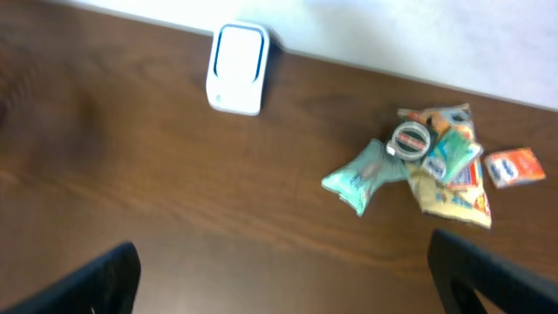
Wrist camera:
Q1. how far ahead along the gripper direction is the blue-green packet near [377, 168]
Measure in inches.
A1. The blue-green packet near [377, 168] is 12.7 in ahead.

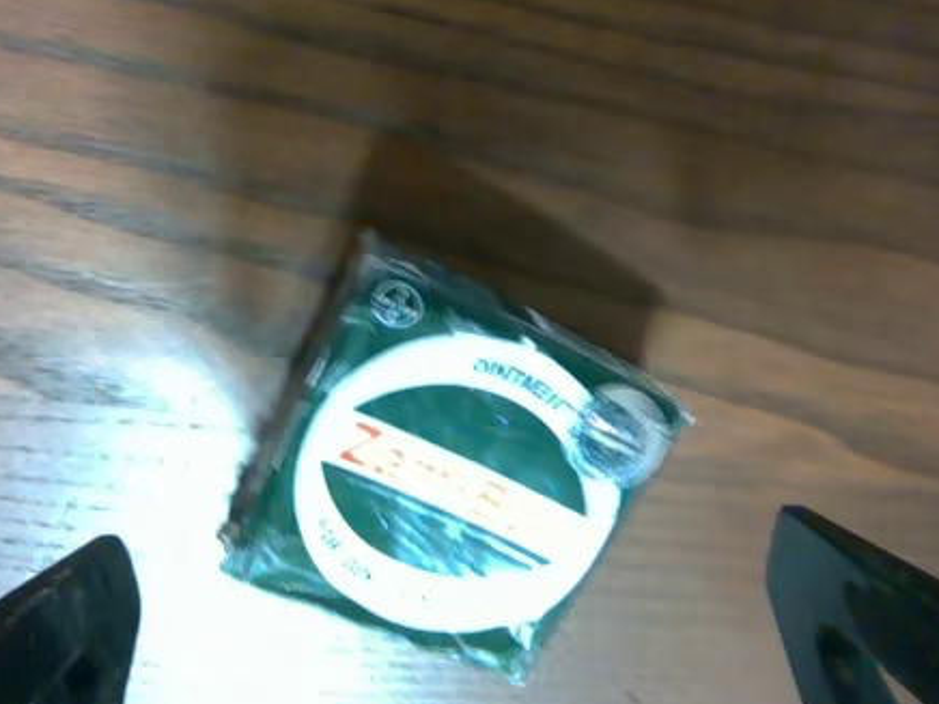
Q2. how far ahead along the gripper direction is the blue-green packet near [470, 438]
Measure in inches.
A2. The blue-green packet near [470, 438] is 1.1 in ahead.

